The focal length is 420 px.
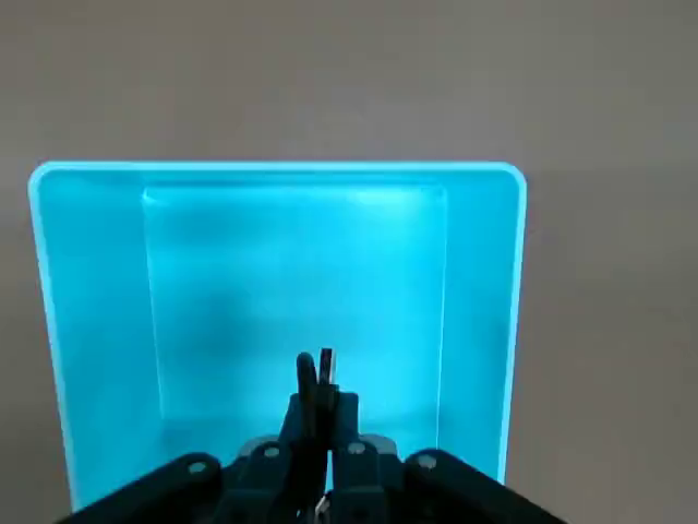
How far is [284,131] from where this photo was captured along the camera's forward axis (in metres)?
0.290

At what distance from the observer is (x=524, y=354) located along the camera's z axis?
0.332 m

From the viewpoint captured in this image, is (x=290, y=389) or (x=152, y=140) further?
(x=290, y=389)

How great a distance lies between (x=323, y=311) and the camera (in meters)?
0.316

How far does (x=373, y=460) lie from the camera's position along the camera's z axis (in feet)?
0.340

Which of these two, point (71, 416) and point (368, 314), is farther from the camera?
point (368, 314)

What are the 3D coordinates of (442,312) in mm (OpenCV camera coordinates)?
(70, 37, 322)

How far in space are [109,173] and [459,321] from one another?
0.229 meters

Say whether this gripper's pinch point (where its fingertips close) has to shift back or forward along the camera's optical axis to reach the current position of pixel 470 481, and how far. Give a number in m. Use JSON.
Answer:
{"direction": "back", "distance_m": 0.062}

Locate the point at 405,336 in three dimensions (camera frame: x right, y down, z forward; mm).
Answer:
(42, 56, 324)

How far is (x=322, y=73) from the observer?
28.5 centimetres

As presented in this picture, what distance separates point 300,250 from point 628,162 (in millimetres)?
251

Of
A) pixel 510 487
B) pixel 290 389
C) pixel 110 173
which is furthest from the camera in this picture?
pixel 510 487

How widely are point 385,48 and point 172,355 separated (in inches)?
10.54

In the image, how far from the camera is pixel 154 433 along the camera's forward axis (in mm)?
314

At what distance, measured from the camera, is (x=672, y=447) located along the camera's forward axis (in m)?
0.355

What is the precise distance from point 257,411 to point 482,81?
0.294 meters

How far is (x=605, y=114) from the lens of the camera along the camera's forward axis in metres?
0.303

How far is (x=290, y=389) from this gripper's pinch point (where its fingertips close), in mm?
179

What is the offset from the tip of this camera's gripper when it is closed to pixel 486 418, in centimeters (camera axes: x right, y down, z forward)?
(9.1, 3.9, 9.9)

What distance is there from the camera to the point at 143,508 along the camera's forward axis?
8.8 centimetres

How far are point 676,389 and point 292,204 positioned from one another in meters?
0.346

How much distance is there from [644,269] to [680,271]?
0.098 feet

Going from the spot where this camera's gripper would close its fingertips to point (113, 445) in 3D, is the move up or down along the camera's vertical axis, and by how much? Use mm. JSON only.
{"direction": "down", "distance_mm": 59}

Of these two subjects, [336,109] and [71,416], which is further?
[336,109]

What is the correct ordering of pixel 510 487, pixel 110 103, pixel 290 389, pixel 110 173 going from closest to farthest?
pixel 110 173
pixel 110 103
pixel 290 389
pixel 510 487

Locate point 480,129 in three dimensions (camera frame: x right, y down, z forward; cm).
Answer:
(9.2, -9.6, 29.9)
